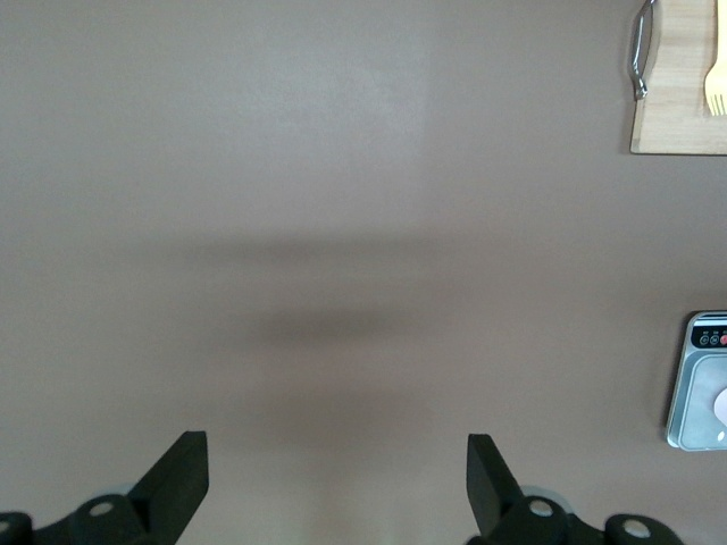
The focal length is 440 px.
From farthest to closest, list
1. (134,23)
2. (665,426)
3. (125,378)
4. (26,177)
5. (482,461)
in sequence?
(665,426) > (125,378) > (26,177) > (134,23) > (482,461)

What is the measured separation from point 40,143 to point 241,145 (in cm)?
20.8

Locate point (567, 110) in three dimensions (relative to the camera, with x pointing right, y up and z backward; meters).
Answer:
(0.229, 0.190, -0.499)

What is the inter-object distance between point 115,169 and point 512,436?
1.963 feet

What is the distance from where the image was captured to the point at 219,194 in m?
0.490

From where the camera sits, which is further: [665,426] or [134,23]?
[665,426]

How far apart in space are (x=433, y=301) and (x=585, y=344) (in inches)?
8.63

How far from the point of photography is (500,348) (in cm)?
57.1

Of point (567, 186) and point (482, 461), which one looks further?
point (567, 186)

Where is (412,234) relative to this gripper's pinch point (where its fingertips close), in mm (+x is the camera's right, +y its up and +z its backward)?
(64, 113, -357)

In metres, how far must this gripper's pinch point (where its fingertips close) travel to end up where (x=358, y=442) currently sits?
0.454

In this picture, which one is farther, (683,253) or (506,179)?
(683,253)

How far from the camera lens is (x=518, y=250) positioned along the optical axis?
1.765 ft

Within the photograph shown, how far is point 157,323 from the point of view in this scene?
521mm

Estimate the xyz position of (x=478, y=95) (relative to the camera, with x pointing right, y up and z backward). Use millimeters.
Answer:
(124, 201, -486)

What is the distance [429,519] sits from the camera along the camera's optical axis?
0.635 m

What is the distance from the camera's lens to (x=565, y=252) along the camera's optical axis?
21.44 inches

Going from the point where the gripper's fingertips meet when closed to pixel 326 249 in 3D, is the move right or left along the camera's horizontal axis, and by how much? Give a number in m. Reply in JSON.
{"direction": "left", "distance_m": 0.037}

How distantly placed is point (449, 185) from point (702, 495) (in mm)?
627

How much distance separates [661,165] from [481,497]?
54.6cm

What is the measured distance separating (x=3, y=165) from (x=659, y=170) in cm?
74.0

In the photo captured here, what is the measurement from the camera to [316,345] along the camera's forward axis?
0.547m

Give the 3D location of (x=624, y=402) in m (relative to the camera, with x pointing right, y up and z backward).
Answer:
(0.360, -0.175, -0.611)

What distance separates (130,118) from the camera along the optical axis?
460mm

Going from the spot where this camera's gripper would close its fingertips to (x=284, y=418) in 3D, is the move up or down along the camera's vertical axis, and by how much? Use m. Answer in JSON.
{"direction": "down", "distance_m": 0.121}

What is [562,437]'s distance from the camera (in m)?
0.617

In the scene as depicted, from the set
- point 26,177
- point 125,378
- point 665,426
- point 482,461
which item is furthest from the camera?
point 665,426
